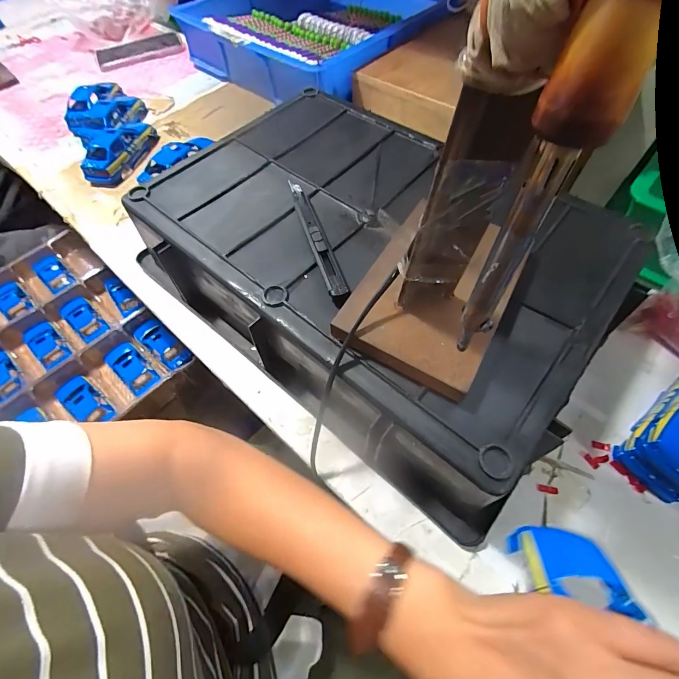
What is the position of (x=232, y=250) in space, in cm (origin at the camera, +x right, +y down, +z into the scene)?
(-9.3, -7.7, 30.5)

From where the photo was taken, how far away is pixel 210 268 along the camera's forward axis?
0.298m

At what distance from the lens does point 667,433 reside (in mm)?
259

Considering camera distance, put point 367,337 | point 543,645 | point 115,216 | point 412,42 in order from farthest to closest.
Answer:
1. point 412,42
2. point 115,216
3. point 367,337
4. point 543,645

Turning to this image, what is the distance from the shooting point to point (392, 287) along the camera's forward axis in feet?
0.838

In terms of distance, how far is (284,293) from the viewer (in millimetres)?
278

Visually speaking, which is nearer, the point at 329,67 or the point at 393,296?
the point at 393,296

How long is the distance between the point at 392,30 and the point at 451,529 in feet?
2.214

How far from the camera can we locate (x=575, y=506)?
0.277 metres

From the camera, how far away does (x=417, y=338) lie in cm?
23.8

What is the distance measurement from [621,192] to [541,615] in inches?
14.83

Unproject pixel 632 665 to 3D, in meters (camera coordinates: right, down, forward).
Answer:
(0.116, 0.130, 0.140)

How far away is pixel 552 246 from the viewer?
0.985 feet

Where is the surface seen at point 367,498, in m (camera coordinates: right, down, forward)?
(0.023, 0.129, 0.285)

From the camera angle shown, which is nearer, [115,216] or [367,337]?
[367,337]

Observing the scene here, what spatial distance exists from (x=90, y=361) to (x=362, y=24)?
75.6cm

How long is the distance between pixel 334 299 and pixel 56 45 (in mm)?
1007

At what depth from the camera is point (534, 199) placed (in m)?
0.117

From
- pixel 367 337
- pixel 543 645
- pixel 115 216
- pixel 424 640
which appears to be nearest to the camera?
pixel 543 645

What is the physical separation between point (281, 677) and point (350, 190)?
1.516 ft

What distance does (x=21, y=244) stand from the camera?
2.500 feet

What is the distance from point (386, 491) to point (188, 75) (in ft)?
2.646

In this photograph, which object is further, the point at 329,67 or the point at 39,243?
the point at 39,243
